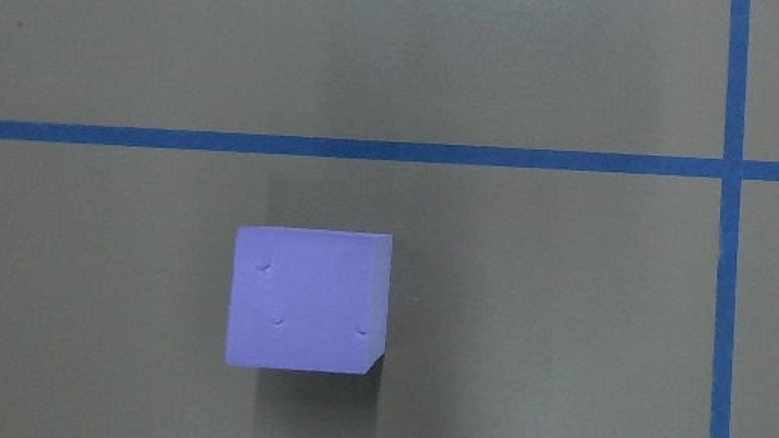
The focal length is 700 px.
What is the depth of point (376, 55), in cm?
36.6
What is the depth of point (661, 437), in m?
0.356
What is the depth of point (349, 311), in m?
0.301
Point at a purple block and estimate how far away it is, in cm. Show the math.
Pixel: (308, 293)
Endpoints: (304, 368), (314, 230)
Span in pixels = sqrt((314 - 304)^2 + (368 - 230)^2) = 138 px
Real span ≈ 6.0 cm
Distance = focal length * real span / span in pixels = 700 * 6.0 / 138 = 30.4 cm
